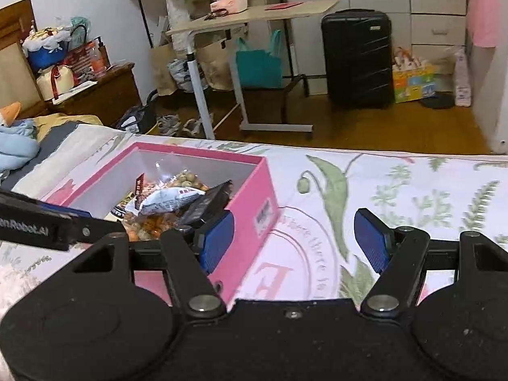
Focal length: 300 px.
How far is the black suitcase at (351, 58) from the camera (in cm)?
158.1
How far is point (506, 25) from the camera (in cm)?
91.5
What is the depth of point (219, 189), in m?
0.381
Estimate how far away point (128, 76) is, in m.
1.324
